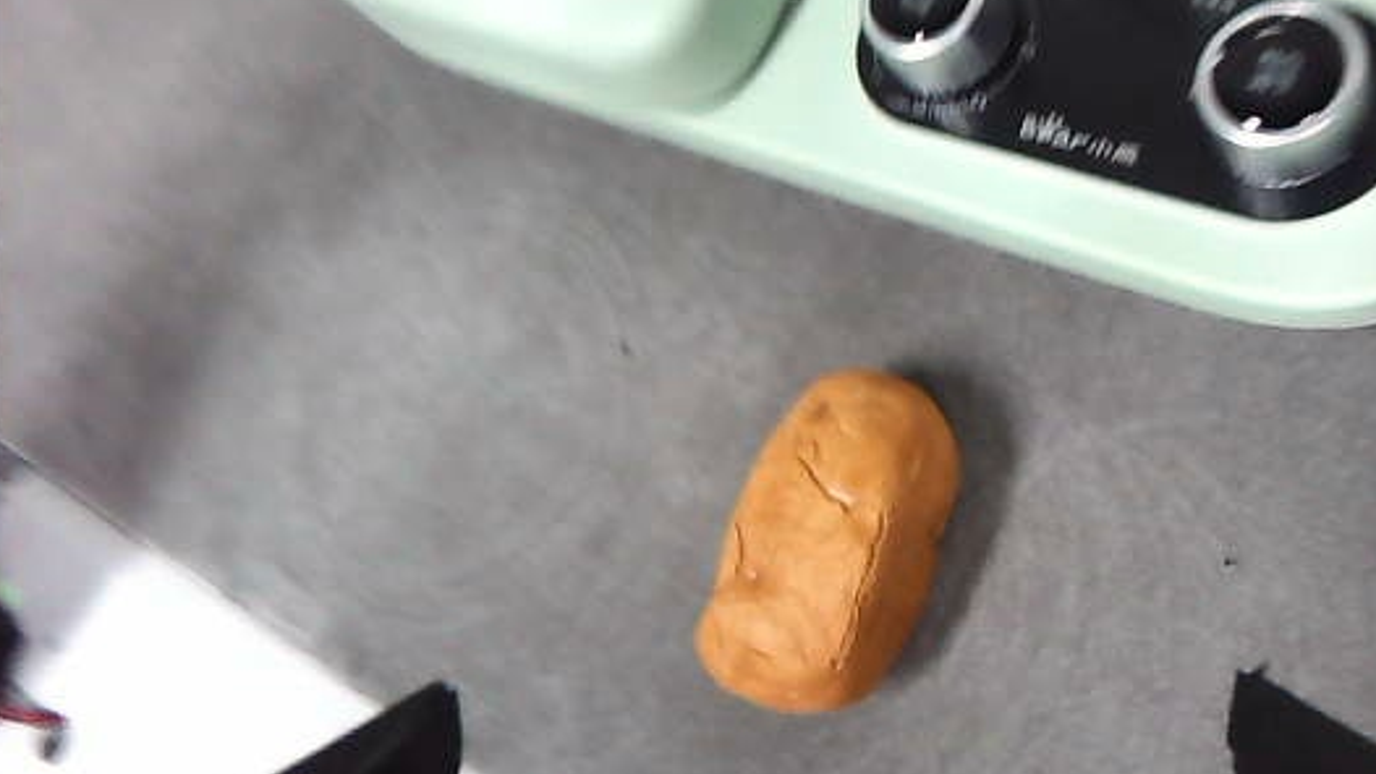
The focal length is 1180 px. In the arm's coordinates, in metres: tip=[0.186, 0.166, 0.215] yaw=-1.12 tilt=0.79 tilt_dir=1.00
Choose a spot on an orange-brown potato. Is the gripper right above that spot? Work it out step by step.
Orange-brown potato: pixel (846, 505)
Going straight down, the gripper lands at: (1209, 758)
Error right in the picture ≈ -0.073 m
Error up in the picture ≈ 0.059 m
Picture right, in the arm's axes = (cos(yaw), sin(yaw)) = (cos(-1.12), sin(-1.12)) = (0.436, -0.900)
Picture up, in the arm's axes = (-sin(yaw), cos(yaw)) = (0.900, 0.436)
Move = error right · picture right + error up · picture up = -0.073 · (0.436, -0.900) + 0.059 · (0.900, 0.436) = (0.021, 0.091) m
New position = tip + move = (0.186, 0.166) + (0.021, 0.091) = (0.207, 0.257) m
Distance to move = √(0.021² + 0.091²) = 0.093 m
Lined up (within 0.02 m)? 0.093 ≥ 0.02, so no
